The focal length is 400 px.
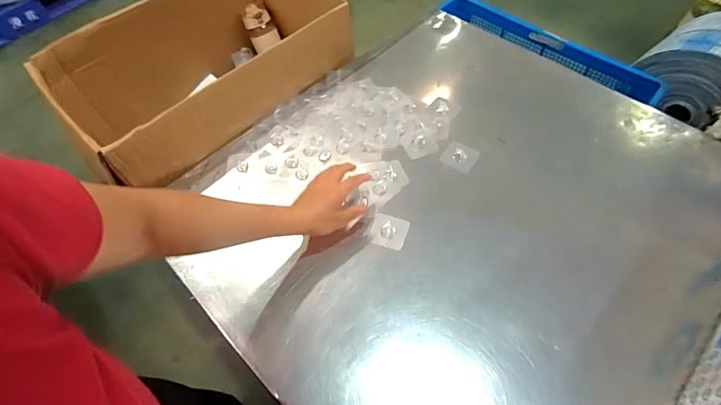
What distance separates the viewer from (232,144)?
75.9 cm

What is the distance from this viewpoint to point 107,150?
0.620 m

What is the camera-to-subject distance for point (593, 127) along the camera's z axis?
0.791 m

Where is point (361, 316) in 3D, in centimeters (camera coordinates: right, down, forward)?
(0.2, 16.0, 56.2)

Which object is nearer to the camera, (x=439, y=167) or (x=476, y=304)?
(x=476, y=304)

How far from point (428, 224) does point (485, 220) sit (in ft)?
0.294

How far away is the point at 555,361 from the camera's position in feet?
1.705

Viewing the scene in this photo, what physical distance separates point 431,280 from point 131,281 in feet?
4.240

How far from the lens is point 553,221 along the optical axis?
24.87 inches

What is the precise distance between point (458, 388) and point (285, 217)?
1.030ft

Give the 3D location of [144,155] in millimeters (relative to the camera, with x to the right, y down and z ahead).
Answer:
(-353, -76, 658)

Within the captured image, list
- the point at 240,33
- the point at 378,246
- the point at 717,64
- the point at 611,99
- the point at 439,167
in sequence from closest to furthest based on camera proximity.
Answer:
1. the point at 378,246
2. the point at 439,167
3. the point at 611,99
4. the point at 240,33
5. the point at 717,64

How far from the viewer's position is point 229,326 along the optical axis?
22.17 inches

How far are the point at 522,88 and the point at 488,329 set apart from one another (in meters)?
0.557

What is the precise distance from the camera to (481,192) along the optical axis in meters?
0.672

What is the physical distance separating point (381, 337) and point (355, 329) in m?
0.037

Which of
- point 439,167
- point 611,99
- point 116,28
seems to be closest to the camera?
point 439,167

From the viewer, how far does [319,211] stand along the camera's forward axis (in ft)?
1.842

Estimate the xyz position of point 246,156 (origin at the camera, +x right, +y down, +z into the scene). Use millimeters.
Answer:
(-208, -84, 737)

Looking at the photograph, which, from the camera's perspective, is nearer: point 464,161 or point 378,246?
point 378,246

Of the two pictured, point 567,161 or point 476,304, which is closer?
point 476,304

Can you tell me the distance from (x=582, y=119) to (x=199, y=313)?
1.316 meters

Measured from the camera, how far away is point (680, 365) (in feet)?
1.739
